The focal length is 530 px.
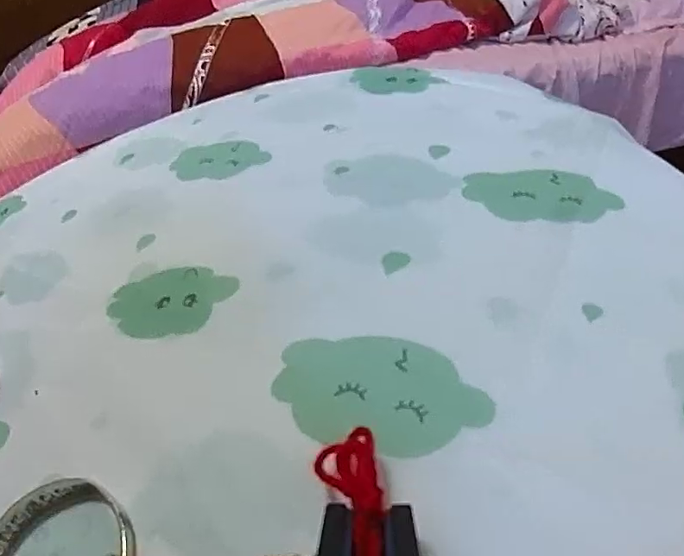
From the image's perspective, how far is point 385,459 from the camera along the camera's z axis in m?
0.14

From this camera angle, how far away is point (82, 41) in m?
0.95

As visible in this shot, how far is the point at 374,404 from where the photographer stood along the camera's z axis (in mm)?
156

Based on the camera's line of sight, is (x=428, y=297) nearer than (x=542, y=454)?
No

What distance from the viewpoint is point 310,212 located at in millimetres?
243

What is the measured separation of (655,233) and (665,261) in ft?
0.06

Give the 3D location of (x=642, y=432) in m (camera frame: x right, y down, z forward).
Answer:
(0.085, 0.040, 0.127)

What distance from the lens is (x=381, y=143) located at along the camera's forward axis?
0.921ft

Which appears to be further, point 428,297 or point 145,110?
point 145,110

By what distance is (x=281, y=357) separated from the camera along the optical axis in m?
0.18

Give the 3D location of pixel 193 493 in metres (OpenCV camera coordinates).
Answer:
(-0.045, 0.063, 0.144)

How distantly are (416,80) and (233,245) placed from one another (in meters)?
0.18

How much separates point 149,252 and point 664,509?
0.783ft

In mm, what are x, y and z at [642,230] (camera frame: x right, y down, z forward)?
(120, -24, 191)

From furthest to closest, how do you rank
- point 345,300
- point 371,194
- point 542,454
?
point 371,194
point 345,300
point 542,454

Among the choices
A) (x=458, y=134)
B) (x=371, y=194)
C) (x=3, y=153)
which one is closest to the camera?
(x=371, y=194)

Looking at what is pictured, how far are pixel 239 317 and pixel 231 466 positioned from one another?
0.07 m

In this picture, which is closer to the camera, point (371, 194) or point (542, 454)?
point (542, 454)

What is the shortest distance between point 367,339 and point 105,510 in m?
0.10

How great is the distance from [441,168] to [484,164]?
0.02 meters

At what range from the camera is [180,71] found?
31.07 inches

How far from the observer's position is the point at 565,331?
6.36 inches

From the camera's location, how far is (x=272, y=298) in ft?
0.67
